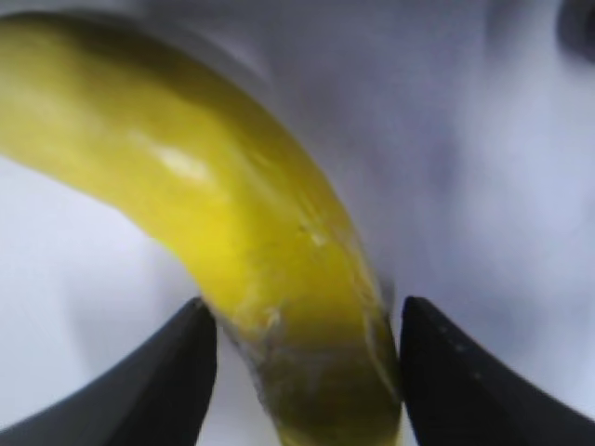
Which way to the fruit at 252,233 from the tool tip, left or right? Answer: Left
